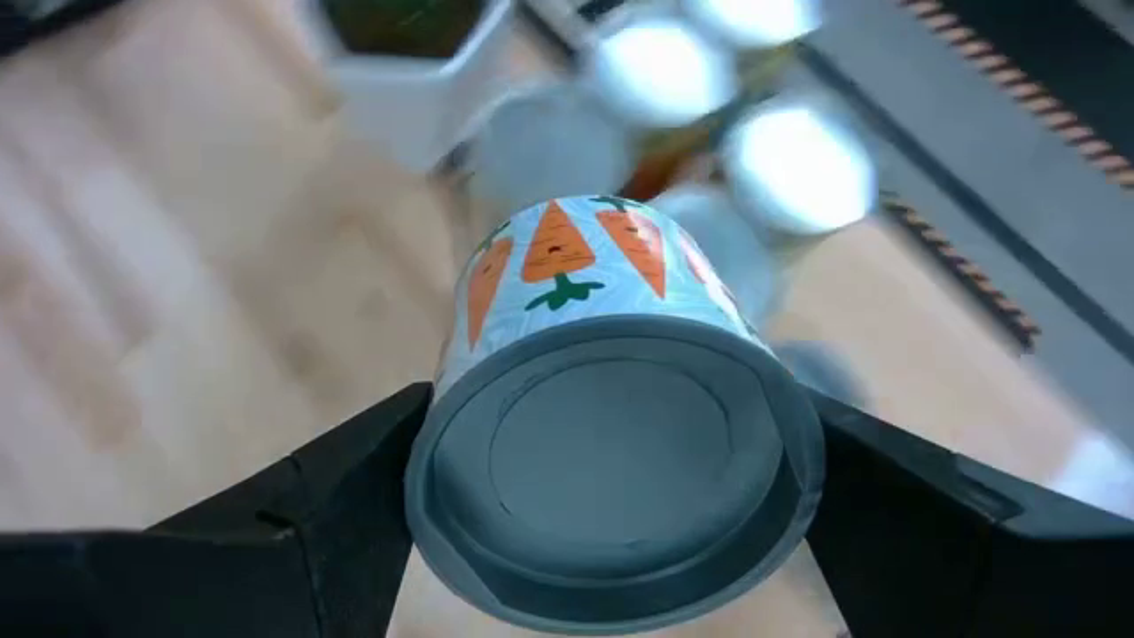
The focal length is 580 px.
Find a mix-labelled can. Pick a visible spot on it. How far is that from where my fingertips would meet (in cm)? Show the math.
Where the fingertips would meet: at (620, 415), depth ≈ 10.9 cm
Mix-labelled can: at (615, 470), depth ≈ 9.5 cm
Forward = object depth - fingertip depth = 9.5 - 10.9 = -1.4 cm
Right of the fingertips ≈ -0.2 cm
Down from the fingertips ≈ 0.7 cm
Straight-line distance = √(forward² + right² + down²) = √((-1.4)² + (-0.2)² + 0.7²) = 1.6 cm
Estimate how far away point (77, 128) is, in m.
0.480
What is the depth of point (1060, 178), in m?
1.557
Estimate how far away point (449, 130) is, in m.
0.442
